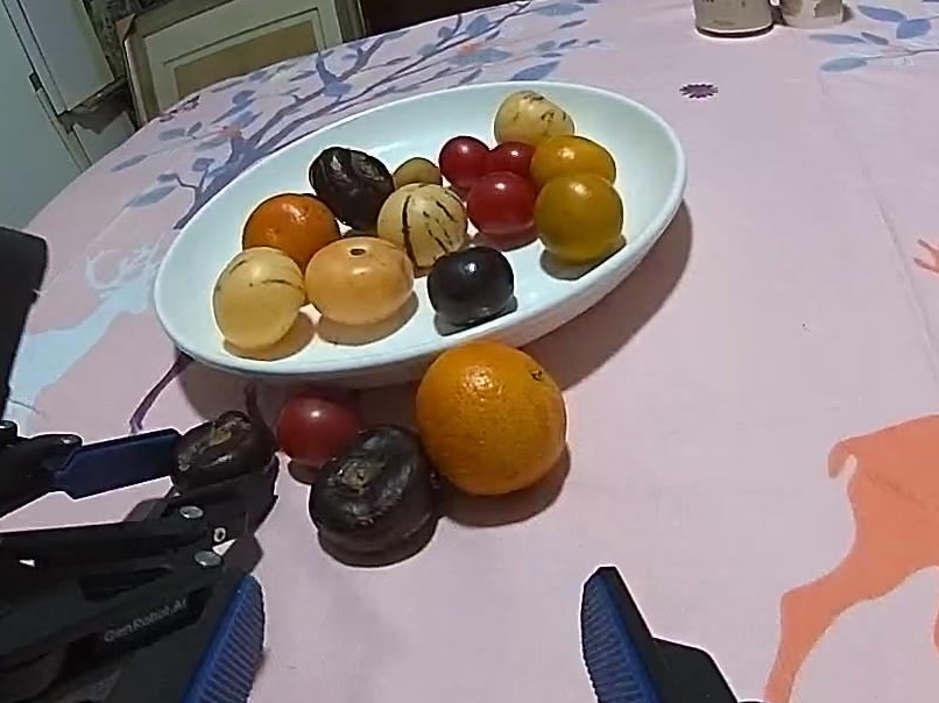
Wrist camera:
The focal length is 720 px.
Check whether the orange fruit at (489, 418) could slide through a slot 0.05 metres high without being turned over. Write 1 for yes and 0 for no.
1
